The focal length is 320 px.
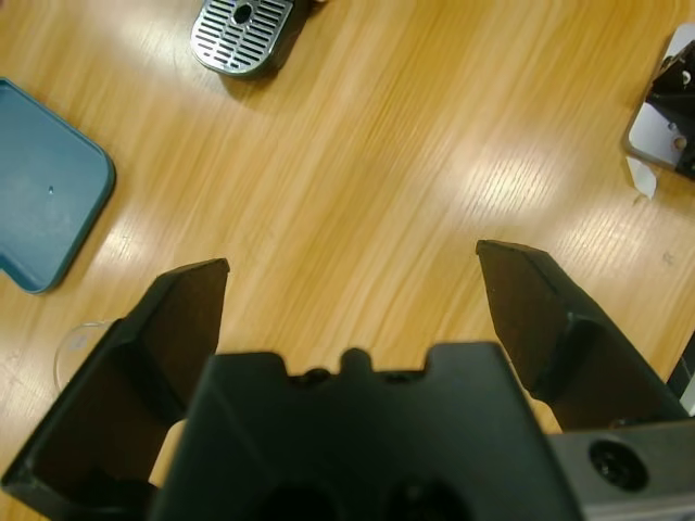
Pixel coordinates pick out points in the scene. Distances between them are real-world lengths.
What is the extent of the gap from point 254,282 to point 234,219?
6.2 centimetres

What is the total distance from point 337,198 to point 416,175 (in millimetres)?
70

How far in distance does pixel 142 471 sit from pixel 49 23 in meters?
0.531

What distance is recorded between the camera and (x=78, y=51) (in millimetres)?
337

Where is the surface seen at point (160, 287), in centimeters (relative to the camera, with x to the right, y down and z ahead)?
(-5.3, 0.2, 8.7)

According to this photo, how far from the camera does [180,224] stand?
0.309 m

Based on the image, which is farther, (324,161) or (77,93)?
(77,93)

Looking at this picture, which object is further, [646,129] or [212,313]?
[646,129]

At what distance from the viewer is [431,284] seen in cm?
26.8

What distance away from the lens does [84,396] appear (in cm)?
6.1

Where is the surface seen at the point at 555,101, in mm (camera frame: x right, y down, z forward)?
(160, -143, 255)

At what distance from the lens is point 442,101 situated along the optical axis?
0.270 metres

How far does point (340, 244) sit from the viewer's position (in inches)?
11.11

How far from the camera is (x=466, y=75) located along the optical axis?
0.875 ft

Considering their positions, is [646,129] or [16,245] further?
[16,245]

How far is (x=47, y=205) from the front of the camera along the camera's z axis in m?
0.334

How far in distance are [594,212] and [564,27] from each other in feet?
0.501

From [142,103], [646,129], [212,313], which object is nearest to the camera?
[212,313]

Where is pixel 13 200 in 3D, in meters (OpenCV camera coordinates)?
(-0.376, -0.090, 0.343)

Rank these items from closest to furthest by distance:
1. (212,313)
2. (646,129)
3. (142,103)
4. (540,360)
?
(540,360) → (212,313) → (646,129) → (142,103)

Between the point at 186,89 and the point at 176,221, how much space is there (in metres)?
0.130

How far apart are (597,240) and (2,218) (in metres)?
0.589

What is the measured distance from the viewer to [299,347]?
0.286 m
